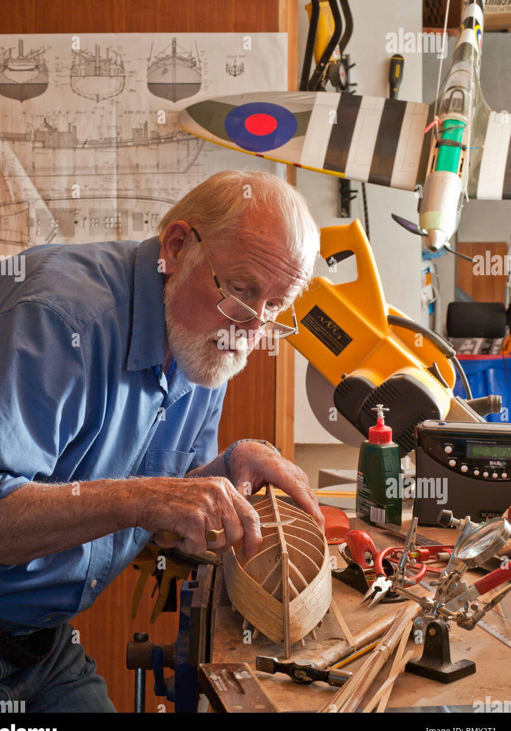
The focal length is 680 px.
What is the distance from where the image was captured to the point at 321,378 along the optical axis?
6.74 feet

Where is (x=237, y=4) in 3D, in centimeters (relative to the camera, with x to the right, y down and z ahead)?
(-7, -143, 268)

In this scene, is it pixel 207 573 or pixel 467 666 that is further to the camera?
pixel 207 573

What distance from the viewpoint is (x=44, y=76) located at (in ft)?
8.94

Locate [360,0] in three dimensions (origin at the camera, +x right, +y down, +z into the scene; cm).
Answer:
(50, -173, 322)

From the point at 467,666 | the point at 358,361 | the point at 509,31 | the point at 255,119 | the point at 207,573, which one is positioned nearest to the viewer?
the point at 467,666

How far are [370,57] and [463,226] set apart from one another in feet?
4.56

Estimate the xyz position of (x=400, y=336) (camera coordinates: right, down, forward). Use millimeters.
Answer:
(418, -85, 1949)

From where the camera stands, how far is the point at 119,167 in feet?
9.00

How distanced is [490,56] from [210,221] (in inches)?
136

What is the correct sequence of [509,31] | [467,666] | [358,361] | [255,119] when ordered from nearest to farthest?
[467,666] → [358,361] → [255,119] → [509,31]

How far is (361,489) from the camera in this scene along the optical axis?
1612 millimetres

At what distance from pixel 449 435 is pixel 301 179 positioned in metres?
1.99

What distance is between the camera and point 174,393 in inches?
56.6

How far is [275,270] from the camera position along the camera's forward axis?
1.29m

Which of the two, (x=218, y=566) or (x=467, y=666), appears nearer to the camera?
(x=467, y=666)

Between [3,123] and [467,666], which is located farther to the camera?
[3,123]

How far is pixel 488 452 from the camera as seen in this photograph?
1506 millimetres

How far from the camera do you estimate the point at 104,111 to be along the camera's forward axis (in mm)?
2730

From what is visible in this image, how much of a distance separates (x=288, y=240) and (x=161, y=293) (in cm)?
27

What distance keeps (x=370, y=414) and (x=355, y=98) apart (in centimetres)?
147

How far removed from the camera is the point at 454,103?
7.64 ft

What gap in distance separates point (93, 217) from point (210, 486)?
1.98 metres
